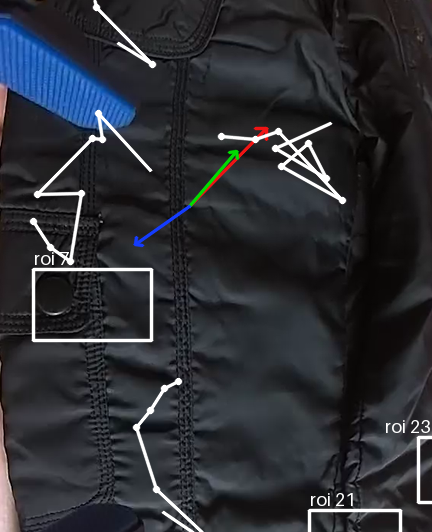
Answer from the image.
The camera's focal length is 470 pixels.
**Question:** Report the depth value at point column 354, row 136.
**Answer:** roughly 29.8 centimeters

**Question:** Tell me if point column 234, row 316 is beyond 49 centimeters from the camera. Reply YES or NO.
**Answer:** NO

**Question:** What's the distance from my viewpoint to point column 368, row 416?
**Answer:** roughly 25.5 centimeters

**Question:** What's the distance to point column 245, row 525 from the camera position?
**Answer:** roughly 22.2 centimeters

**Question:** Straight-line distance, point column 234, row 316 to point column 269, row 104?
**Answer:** roughly 12.9 centimeters

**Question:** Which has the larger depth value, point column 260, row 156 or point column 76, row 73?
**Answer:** point column 260, row 156

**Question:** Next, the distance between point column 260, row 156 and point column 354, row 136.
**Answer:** roughly 7.9 centimeters

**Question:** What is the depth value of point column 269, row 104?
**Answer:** roughly 27.0 centimeters

